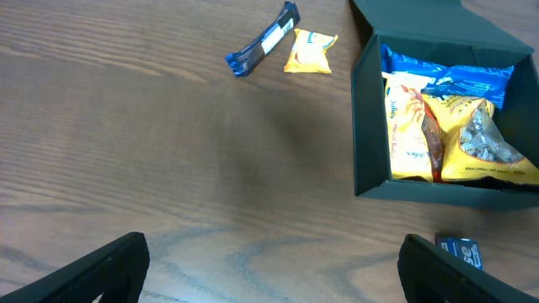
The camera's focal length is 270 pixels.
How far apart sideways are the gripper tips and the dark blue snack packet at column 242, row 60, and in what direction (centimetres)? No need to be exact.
My estimate is 4 centimetres left.
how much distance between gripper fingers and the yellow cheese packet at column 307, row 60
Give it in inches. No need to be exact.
approx 12 inches
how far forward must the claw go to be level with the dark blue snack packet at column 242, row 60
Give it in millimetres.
Roughly 299 millimetres ahead of the tips.
